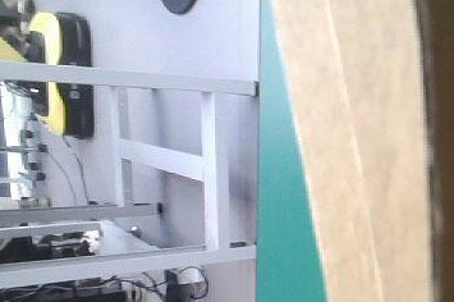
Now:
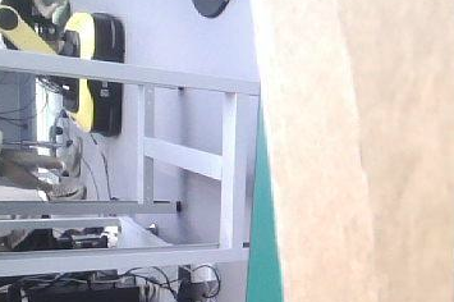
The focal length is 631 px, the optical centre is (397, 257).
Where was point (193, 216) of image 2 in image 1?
[175, 218]
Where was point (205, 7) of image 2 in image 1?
[173, 3]
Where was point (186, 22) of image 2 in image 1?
[155, 20]
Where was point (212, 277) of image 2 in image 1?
[200, 278]
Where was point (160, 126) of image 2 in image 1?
[135, 127]
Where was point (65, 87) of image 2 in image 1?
[34, 90]
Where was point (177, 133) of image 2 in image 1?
[153, 134]
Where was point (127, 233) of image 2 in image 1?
[108, 237]
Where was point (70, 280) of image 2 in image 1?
[55, 288]
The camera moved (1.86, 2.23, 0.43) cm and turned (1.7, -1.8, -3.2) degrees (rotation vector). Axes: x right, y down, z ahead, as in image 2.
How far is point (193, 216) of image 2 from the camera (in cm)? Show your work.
Match in image 1: (175, 218)
Lens distortion: small
With the camera's turn undone = (175, 218) rotated by (-1.7, 1.8, 3.2) degrees = (199, 225)
Disparity in y = 225 - 216 = 9 px, too small to triangulate
Estimated depth ≈ 183.3 cm
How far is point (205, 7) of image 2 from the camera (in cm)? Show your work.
Match in image 1: (173, 3)
Lens distortion: small
With the camera's turn undone = (173, 3) rotated by (-1.7, 1.8, 3.2) degrees = (211, 16)
Disparity in y = 16 - 7 = 9 px, too small to triangulate
Estimated depth ≈ 167.3 cm
